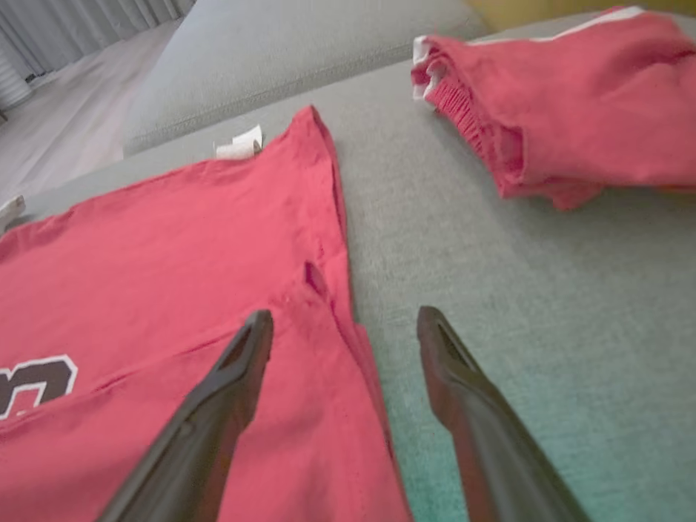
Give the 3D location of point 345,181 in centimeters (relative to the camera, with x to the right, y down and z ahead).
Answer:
(-0.1, -4.6, 21.8)

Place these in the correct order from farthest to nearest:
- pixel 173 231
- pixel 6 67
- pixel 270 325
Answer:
pixel 6 67 → pixel 173 231 → pixel 270 325

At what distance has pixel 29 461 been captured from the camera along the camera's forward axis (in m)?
0.14

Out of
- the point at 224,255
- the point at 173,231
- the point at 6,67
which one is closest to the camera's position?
the point at 224,255

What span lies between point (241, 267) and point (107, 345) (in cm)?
7.4

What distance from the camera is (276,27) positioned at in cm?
55.8

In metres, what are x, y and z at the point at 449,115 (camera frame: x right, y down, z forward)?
(0.052, -0.075, 0.195)

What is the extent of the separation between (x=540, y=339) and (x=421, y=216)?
0.264 feet

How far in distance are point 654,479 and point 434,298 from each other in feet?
0.29

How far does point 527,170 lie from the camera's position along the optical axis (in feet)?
0.44

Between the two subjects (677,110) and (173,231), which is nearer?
(677,110)

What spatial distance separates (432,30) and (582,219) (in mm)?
426

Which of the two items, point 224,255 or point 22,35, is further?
point 22,35

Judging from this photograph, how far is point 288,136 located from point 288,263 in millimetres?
111

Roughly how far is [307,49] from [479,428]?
21.29 inches

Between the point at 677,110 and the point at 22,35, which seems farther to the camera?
the point at 22,35

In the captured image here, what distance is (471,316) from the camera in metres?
0.14

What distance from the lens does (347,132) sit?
25.8 centimetres

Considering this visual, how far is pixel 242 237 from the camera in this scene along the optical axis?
19.9 cm

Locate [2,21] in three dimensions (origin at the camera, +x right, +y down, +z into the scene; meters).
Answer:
(-2.731, -1.902, 2.815)

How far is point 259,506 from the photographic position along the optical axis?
0.11m

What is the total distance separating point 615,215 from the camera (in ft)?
0.53

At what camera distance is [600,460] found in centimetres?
10.6
